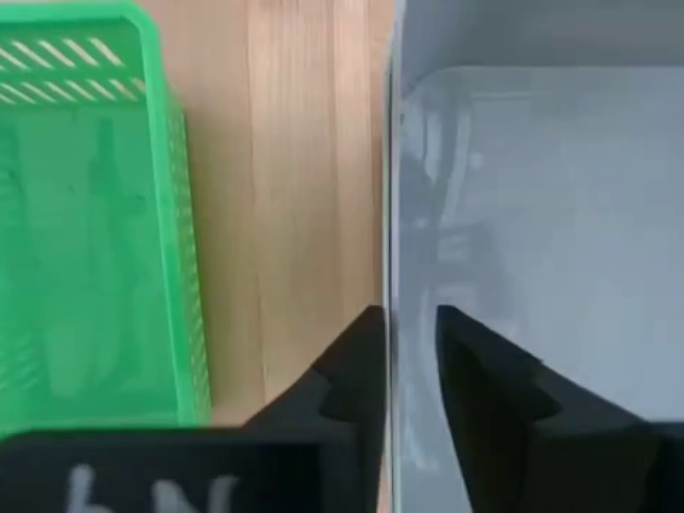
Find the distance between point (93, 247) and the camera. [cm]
17.3 centimeters
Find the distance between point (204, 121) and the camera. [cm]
16.7 centimeters
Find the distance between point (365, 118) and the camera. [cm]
16.7 centimeters
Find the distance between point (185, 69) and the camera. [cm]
16.5 centimeters
